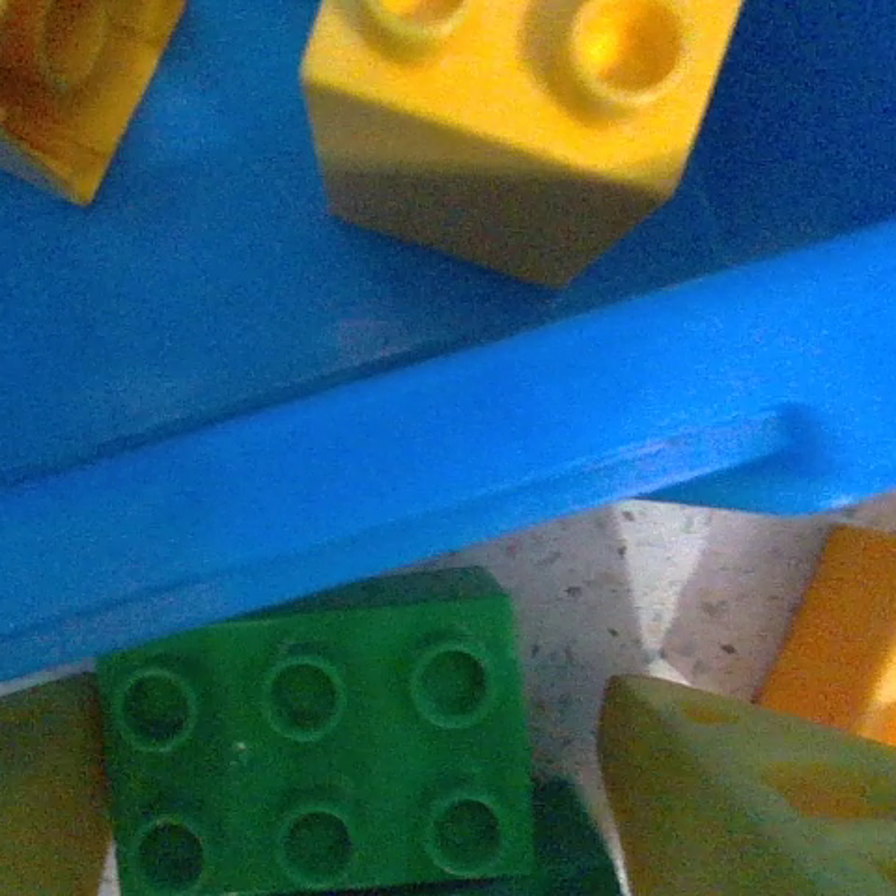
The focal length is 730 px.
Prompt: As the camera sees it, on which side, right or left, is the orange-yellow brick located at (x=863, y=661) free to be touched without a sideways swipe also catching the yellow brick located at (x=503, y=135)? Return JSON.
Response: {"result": "right"}

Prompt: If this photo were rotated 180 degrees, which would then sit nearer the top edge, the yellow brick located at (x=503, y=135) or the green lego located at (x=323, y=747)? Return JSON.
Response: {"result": "the green lego"}

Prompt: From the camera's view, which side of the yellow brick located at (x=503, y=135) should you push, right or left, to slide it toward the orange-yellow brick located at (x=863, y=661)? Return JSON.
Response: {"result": "left"}

